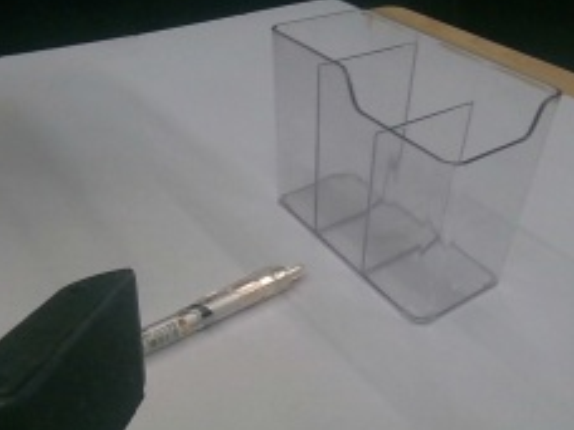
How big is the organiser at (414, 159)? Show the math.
Physical size ≈ 12.9 cm
Edge pixels: (277, 126), (519, 213)
Size in the image = √((519 − 277)² + (213 − 126)²) = 257 px
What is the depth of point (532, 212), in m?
0.33
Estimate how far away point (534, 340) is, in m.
0.25
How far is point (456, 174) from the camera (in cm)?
20.1
